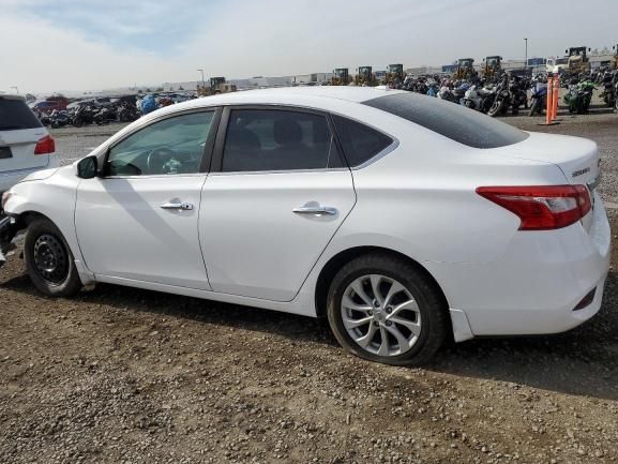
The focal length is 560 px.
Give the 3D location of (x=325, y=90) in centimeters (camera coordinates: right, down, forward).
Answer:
(11, -94, 372)

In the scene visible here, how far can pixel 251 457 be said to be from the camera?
262 centimetres

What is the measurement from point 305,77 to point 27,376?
233 feet

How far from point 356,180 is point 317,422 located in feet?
4.28

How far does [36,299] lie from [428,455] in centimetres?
360

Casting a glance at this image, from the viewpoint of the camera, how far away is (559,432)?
2625 mm

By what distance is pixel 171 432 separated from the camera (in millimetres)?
2840

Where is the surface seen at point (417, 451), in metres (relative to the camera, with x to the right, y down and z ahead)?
(0.49, 1.00, 2.57)

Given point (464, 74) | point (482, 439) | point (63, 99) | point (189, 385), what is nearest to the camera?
point (482, 439)

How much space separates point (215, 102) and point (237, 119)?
24cm

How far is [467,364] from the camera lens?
128 inches

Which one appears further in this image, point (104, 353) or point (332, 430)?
point (104, 353)

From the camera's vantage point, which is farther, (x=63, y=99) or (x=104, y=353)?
(x=63, y=99)

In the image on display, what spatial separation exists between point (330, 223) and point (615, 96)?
676 inches

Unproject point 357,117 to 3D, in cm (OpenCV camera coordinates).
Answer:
(28, -67, 326)

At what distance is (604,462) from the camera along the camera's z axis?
7.91 feet

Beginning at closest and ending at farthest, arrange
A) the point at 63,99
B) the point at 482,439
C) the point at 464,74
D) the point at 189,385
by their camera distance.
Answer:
the point at 482,439, the point at 189,385, the point at 464,74, the point at 63,99

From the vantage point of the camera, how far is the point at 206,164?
370 centimetres

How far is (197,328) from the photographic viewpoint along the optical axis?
13.1ft

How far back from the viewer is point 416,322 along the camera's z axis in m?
3.13

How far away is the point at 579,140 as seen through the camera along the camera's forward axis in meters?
3.52

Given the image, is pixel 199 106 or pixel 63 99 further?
pixel 63 99

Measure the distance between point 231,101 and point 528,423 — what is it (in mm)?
2591
